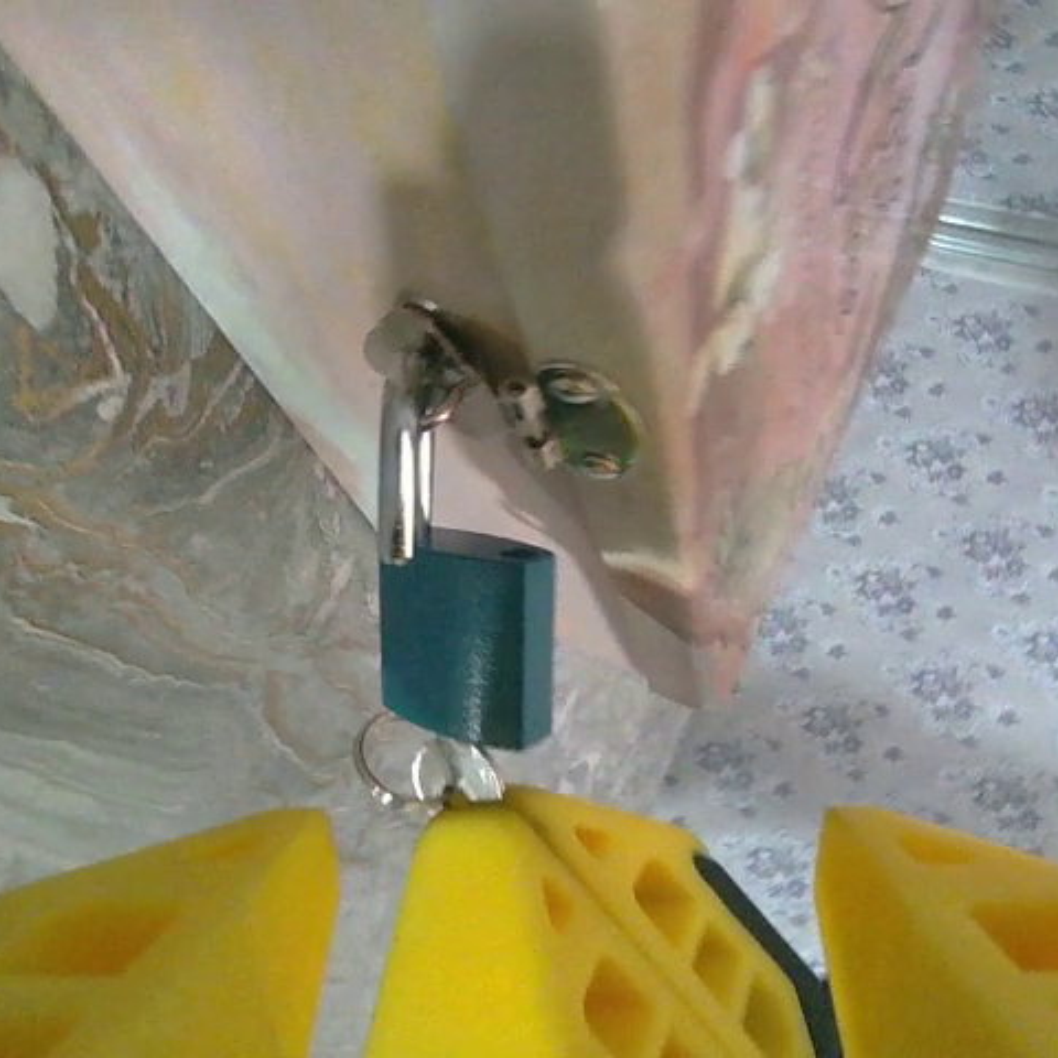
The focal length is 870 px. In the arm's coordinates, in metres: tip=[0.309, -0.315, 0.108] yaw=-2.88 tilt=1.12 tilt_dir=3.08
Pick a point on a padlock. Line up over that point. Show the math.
Padlock: pixel (466, 596)
Spot straight below the gripper: (6, 574)
Offset right in the picture ≈ 0.017 m
Offset up in the picture ≈ 0.014 m, ignoring height (the point only appears below the landing spot because of the viewpoint)
Picture right, in the arm's axes = (cos(yaw), sin(yaw)) = (cos(-2.88), sin(-2.88)) = (-0.966, -0.259)
Picture up, in the arm's axes = (-sin(yaw), cos(yaw)) = (0.259, -0.966)
Move = offset right * picture right + offset up * picture up = 0.017 * (-0.966, -0.259) + 0.014 * (0.259, -0.966) = (-0.013, -0.018) m
Target = tip + move = (0.309, -0.315) + (-0.013, -0.018) = (0.296, -0.333) m
Length of the move = sqrt((-0.013)^2 + (-0.018)^2) = 0.022 m
Lined up already (within 0.02 m)? 0.022 >= 0.02, so no
